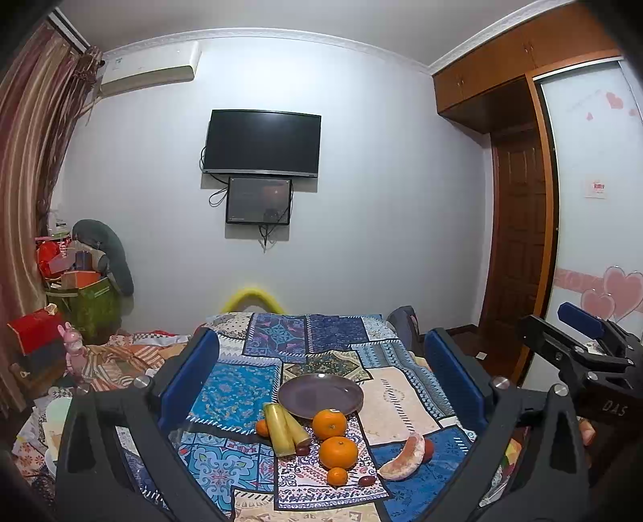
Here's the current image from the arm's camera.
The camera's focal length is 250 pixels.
Does the camera see pixel [365, 122] at a greater distance than the patchwork-cloth table @ [402, 397]? (yes/no) Answer: yes
Along the viewing direction, how far away is the pomelo wedge @ [404, 458]? Report lengths in cm. Round it. Answer: 30 cm
Is it the case that the cane @ [279, 432] lies farther from the camera than the TV @ [262, 144]? (yes/no) Answer: no
The empty purple plate @ [321, 395] is it farther from camera than pixel [435, 300]? (yes/no) Answer: no
Tell me how far into the scene pixel [424, 257] sits, measured from the camera. Report lengths in cm. Round it. Answer: 185 cm
How much is the distance from the empty purple plate @ [321, 395] to the patchwork-cloth table @ [402, 397]? Report lengths in cm. Round it. Answer: 19 cm
